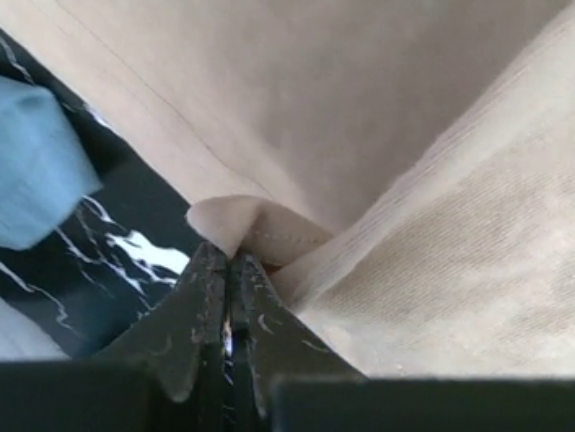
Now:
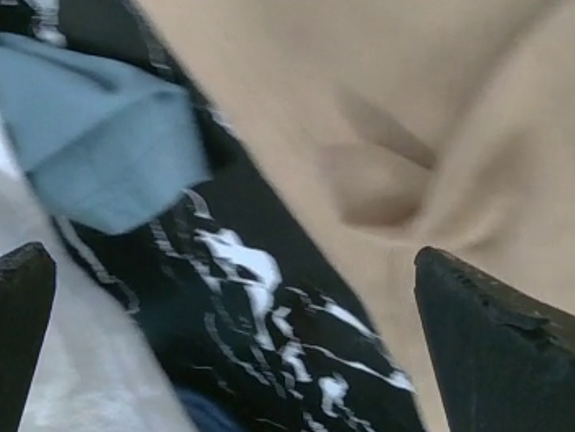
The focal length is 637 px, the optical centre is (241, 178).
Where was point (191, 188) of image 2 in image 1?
[87, 195]
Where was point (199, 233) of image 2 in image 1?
[110, 238]
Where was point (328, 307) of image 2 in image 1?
hidden
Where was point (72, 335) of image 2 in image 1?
out of view
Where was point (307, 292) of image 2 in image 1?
hidden
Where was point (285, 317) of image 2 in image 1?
hidden
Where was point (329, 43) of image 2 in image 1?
[197, 24]
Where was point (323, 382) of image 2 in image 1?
hidden
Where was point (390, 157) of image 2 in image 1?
[291, 144]
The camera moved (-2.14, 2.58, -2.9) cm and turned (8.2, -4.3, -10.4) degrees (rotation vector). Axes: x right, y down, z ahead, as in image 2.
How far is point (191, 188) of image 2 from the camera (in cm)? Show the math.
Same point in image 1: (87, 195)
Lens distortion: small
With the camera's turn undone = (87, 195) rotated by (-8.2, 4.3, 10.4) degrees = (126, 262)
Shift in y = 262 - 188 = 74 px
Pixels from centre = 262 - 178 = 84 px
Depth = (focal length × move down - pixels from centre × move ahead) / shift = (637 × 2.58 - 84 × (-2.9)) / 74 = (1643.46 - (-243.6)) / 74 = 1887.06 / 74 = 25.5 cm
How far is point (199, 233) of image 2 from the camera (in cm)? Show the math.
Same point in image 1: (110, 238)
Lens distortion: small
With the camera's turn undone = (110, 238) rotated by (-8.2, 4.3, 10.4) degrees = (140, 309)
Shift in y = 309 - 233 = 76 px
Pixels from centre = 309 - 178 = 131 px
Depth = (focal length × move down - pixels from centre × move ahead) / shift = (637 × 2.58 - 131 × (-2.9)) / 76 = (1643.46 - (-379.9)) / 76 = 2023.36 / 76 = 26.6 cm
